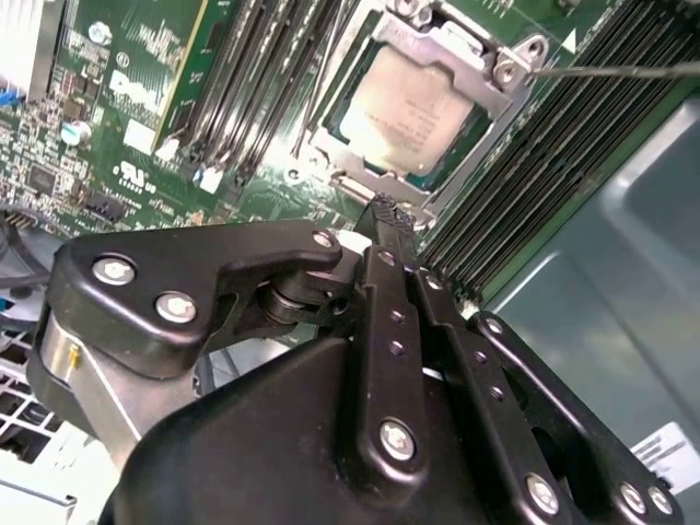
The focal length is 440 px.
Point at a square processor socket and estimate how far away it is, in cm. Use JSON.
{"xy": [405, 117], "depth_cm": 17.5}
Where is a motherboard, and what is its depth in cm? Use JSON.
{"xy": [300, 76], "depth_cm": 17.2}
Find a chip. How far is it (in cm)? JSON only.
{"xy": [39, 179], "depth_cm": 20.4}
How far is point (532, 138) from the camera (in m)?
0.180
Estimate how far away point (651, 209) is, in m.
0.166
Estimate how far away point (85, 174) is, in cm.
20.2
